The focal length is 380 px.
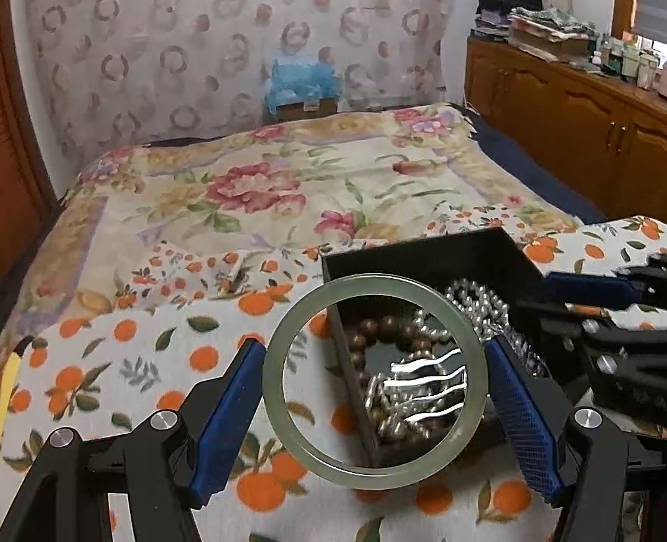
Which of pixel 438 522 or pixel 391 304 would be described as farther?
pixel 391 304

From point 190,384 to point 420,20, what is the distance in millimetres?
2071

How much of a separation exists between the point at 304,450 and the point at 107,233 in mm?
912

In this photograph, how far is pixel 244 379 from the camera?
0.334 ft

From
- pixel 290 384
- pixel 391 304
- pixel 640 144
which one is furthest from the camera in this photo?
pixel 640 144

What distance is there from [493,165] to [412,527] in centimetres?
108.2

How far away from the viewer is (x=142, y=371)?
9.57 inches

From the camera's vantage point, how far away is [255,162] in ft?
3.671

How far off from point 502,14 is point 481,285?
6.574ft

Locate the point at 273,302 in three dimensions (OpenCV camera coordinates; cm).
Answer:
(-4.5, 2.4, 28.2)

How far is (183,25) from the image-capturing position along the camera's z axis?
147.7 cm

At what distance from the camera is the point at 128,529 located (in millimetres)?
160

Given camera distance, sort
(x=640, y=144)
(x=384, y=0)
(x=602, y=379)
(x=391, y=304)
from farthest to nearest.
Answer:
(x=384, y=0), (x=640, y=144), (x=391, y=304), (x=602, y=379)

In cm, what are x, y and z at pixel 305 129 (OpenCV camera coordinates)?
(-10.2, -48.4, 125.2)

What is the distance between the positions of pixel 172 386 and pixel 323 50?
193.9 cm

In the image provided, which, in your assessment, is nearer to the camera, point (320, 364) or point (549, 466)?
point (549, 466)

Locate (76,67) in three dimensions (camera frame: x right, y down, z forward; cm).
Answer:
(-135.2, -98.5, 142.2)

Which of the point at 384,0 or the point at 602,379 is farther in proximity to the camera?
the point at 384,0

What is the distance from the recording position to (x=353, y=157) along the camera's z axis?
1.104 meters

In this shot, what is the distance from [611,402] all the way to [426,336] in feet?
0.464

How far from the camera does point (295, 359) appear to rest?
24.9 centimetres

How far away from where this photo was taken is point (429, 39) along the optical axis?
5.746 ft

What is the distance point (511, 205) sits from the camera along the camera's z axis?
34.03 inches
